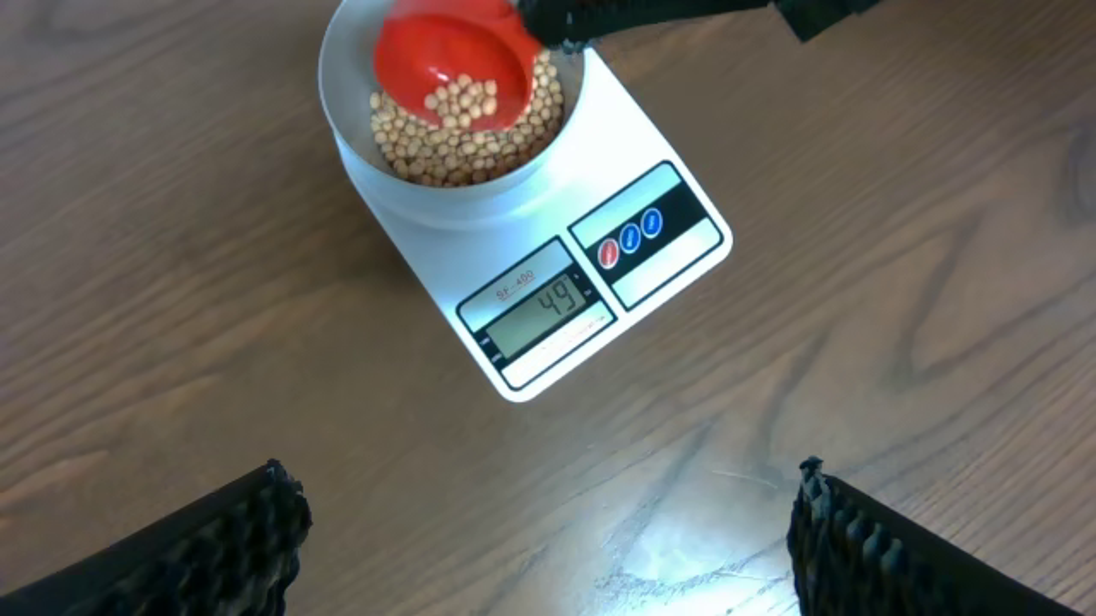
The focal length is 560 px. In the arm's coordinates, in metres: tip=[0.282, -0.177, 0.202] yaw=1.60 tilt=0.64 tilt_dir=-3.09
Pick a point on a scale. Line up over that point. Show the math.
Scale: at (660, 231)
Where the gripper would land: (555, 440)
Offset right in the image: about 0.055 m
Offset up in the image: about 0.111 m
Image right, in the arm's axes = (cos(yaw), sin(yaw)) = (cos(1.60), sin(1.60)) = (-0.029, 1.000)
Image up, in the arm's axes = (-sin(yaw), cos(yaw)) = (-1.000, -0.029)
Move = offset right * image right + offset up * image up = 0.055 * (-0.029, 1.000) + 0.111 * (-1.000, -0.029) = (-0.113, 0.052) m
Goal = tip + move = (0.282, -0.177) + (-0.113, 0.052) = (0.169, -0.125) m
Distance to move = sqrt((-0.113)^2 + 0.052^2) = 0.124 m
Lined up to begin with (within 0.02 m)? 0.124 >= 0.02, so no
